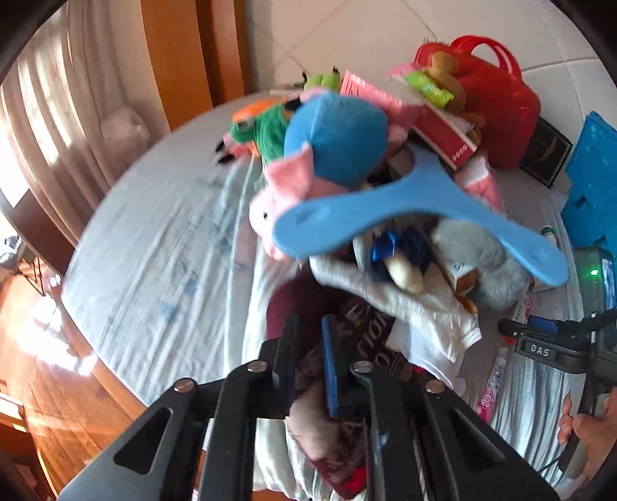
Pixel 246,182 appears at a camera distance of 12.1 inches.
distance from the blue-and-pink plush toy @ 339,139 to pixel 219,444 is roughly 7.5 inches
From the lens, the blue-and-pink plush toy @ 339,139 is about 6.5 inches away.
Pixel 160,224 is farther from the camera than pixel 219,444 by 8.9 inches.
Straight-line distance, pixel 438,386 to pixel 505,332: 7.1 inches.
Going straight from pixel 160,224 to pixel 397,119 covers 11.9 inches.
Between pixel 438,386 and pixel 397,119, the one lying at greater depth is pixel 397,119.
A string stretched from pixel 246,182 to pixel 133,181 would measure 9.5 inches.
